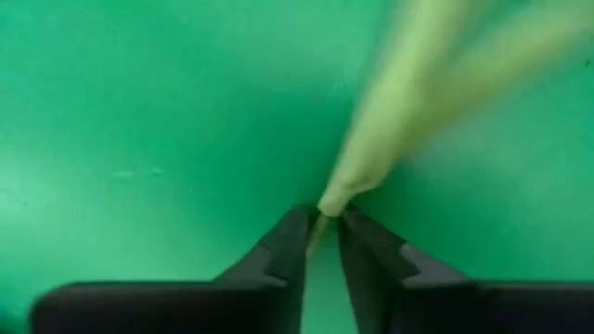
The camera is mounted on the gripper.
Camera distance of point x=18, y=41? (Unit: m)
0.095 m, roughly.
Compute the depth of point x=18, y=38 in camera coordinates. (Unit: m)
Roughly 0.095 m.
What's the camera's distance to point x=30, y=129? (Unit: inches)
Looks like 3.9 in.
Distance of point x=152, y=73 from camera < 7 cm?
Nope.
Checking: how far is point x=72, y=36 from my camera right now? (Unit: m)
Approximately 0.093 m.
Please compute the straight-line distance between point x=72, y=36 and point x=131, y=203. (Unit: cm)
5.5 cm
